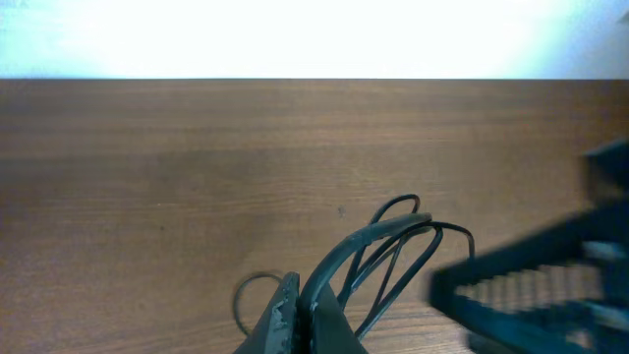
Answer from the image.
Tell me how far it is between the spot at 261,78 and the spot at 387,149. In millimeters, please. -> 250
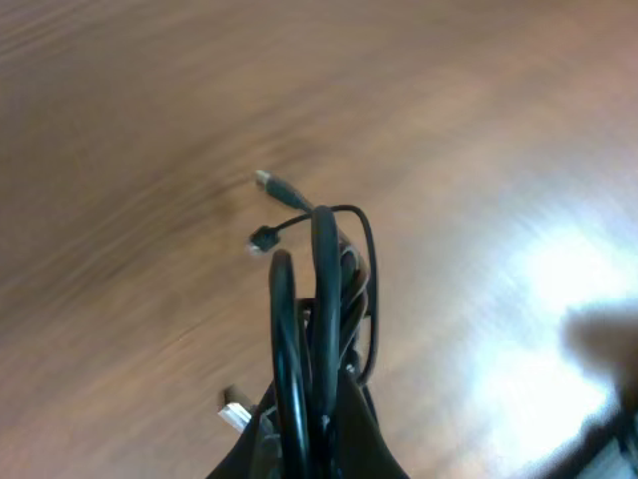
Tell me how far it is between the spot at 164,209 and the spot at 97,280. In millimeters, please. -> 66
